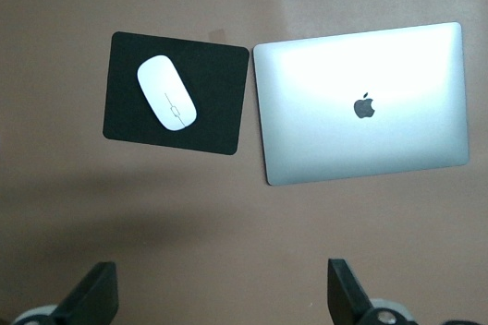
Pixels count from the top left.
Operator: From the tips of the fingers, how far forward along the approach axis is the white mouse?
Robot: 35.8 cm
Operator: If I wanted my jaws lined up with the white mouse, how far would I slide sideways?
Robot: Left 11.0 cm
Operator: vertical offset, wrist-cam image, gripper line to the white mouse
Robot: Up 9.7 cm
